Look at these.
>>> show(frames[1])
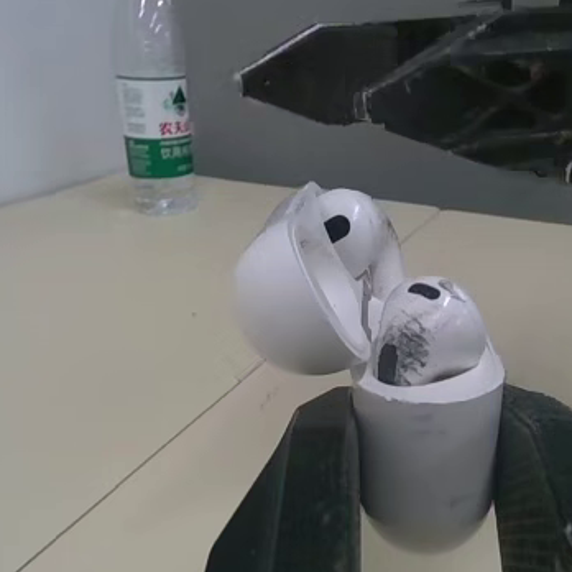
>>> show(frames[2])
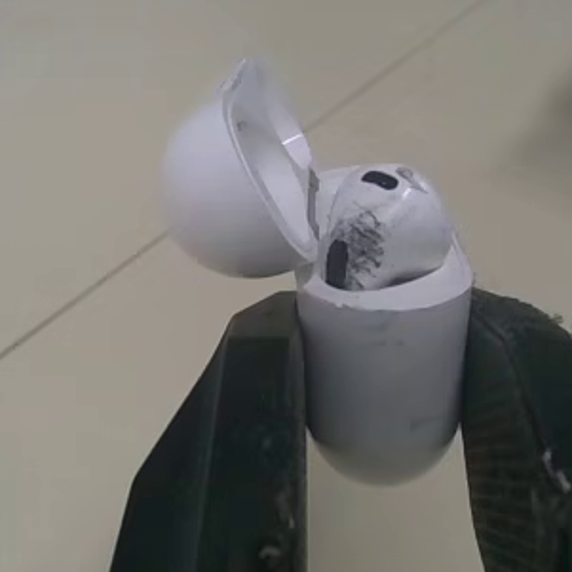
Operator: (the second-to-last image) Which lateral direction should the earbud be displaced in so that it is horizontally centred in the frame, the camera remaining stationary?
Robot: Left
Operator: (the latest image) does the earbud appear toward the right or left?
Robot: Right
